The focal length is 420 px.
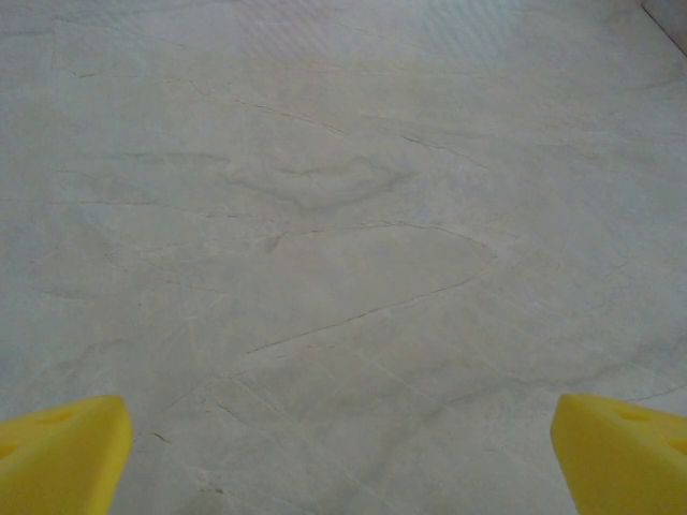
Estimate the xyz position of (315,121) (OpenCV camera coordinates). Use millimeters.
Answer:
(-13, -79, 243)

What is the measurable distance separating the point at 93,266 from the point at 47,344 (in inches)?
1.44

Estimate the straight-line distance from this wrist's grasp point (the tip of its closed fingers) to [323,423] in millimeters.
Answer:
60

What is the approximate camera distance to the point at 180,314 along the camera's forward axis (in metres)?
0.17

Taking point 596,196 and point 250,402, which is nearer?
point 250,402

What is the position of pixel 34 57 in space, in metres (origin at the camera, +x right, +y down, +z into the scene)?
(-0.194, -0.129, 0.267)

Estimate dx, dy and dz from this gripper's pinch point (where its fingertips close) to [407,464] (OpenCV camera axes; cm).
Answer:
(2.3, 3.4, 4.9)

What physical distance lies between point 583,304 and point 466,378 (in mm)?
67

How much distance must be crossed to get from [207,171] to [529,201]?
166 mm

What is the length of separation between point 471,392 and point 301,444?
65mm

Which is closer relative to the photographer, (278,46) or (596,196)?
(596,196)

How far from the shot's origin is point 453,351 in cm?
16.6

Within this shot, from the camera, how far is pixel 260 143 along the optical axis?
9.07 inches

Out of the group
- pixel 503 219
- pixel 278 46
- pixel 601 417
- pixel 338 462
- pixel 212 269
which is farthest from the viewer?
pixel 278 46

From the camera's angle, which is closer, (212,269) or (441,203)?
(212,269)

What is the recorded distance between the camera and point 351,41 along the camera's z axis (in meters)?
0.30

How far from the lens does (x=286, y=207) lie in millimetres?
205

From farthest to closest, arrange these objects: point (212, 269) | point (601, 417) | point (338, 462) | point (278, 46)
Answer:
point (278, 46), point (212, 269), point (338, 462), point (601, 417)

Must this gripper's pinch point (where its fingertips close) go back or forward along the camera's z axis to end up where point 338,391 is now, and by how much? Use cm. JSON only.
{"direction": "forward", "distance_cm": 6.2}

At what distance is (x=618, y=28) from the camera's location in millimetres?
328

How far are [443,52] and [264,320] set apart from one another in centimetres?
23.6

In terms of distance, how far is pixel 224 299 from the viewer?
0.571ft

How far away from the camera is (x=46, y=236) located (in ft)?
0.61

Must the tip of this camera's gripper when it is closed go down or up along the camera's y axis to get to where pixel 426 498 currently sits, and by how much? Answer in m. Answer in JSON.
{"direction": "down", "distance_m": 0.043}

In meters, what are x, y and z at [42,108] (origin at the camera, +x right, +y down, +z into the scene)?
(-0.169, -0.086, 0.239)

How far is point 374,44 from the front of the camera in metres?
0.30

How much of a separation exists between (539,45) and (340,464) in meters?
0.32
